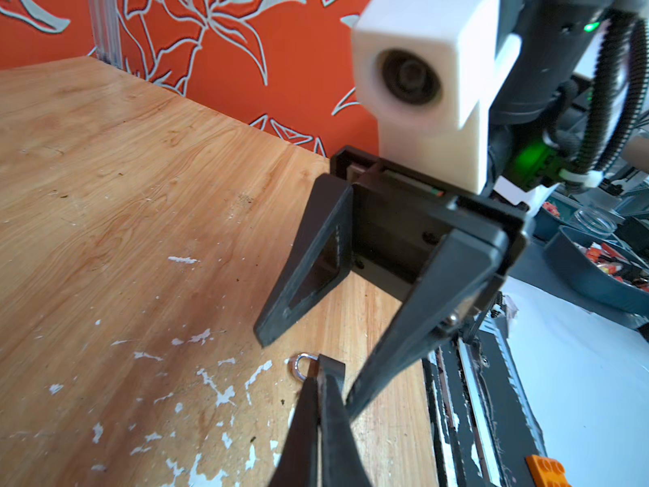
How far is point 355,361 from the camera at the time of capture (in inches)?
11.59

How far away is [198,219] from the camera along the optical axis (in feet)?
1.146

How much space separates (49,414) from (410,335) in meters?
0.247

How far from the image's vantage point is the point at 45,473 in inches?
6.62

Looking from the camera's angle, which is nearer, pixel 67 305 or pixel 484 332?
pixel 67 305

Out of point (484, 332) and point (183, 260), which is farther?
point (484, 332)

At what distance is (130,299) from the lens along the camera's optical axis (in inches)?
9.98

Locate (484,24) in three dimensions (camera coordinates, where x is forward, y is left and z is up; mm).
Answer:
(72, -42, 54)

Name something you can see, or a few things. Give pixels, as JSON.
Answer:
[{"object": "ring", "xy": [299, 366]}]

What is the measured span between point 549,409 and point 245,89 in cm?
74.6

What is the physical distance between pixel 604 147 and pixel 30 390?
15.01 inches

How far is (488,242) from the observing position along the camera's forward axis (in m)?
0.110

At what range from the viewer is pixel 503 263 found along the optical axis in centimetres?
12.5

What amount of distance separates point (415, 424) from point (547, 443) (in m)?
0.168

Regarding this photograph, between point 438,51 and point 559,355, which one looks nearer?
point 438,51

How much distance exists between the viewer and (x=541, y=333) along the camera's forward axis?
44.2 centimetres

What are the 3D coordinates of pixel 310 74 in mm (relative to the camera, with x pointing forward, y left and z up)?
(582, 32, 343)

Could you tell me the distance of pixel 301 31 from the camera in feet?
1.761
